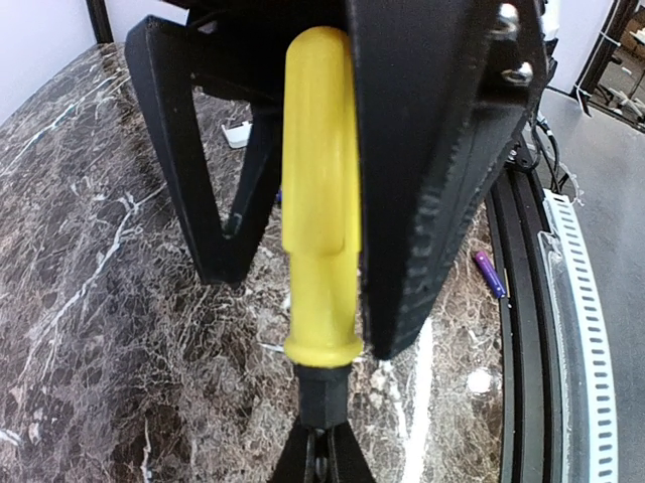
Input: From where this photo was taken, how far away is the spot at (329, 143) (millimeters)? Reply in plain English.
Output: That's 72 millimeters.
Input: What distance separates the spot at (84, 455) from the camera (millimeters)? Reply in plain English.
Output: I'd estimate 167 millimeters.
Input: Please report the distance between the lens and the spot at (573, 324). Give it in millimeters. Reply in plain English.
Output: About 242 millimeters.
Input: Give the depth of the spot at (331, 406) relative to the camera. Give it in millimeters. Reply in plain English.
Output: I'd estimate 76 millimeters.
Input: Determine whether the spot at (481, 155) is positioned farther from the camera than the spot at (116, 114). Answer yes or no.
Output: No
